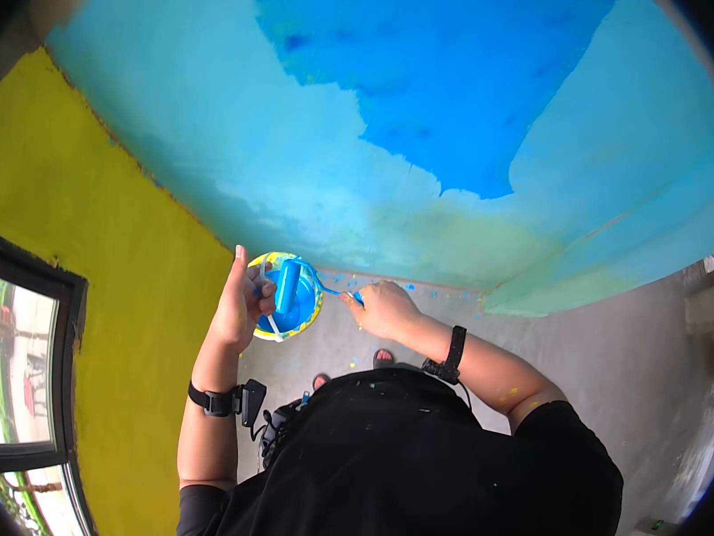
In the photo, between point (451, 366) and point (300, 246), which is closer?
point (451, 366)

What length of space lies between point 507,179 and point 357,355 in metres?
1.23

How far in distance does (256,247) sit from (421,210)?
965mm

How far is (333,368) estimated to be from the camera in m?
1.51

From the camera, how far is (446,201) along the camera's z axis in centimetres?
76.3

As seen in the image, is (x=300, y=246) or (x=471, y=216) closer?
(x=471, y=216)

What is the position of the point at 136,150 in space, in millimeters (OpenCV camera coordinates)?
(-729, -391, 625)

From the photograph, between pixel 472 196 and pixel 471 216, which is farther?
pixel 471 216

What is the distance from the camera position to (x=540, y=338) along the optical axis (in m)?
1.51

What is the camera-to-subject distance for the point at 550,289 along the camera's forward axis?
3.923ft

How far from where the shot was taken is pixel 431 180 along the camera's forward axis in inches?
26.48

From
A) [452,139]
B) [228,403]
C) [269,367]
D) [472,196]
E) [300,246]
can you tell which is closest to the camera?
[228,403]

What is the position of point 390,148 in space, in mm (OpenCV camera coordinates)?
(78, -275, 586)

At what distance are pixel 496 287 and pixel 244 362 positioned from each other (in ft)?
5.05

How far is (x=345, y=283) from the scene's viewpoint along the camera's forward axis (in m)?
1.73

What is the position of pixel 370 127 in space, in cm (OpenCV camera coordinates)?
(3.1, -29.8, 53.0)

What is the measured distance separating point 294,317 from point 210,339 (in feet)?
0.90

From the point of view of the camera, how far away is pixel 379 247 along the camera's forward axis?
3.966 feet

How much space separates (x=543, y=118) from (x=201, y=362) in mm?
704

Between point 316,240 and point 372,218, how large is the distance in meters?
0.37

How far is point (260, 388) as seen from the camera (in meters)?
0.33

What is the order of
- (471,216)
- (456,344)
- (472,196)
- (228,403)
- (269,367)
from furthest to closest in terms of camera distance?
1. (269,367)
2. (471,216)
3. (472,196)
4. (456,344)
5. (228,403)

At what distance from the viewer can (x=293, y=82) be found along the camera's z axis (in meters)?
0.42
